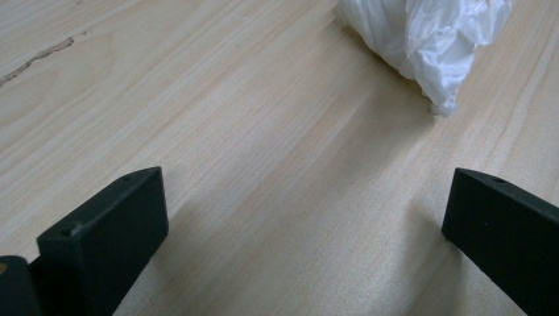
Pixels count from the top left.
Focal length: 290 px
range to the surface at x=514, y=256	2.5 in
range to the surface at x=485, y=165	4.3 in
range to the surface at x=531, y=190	4.2 in
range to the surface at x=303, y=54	5.3 in
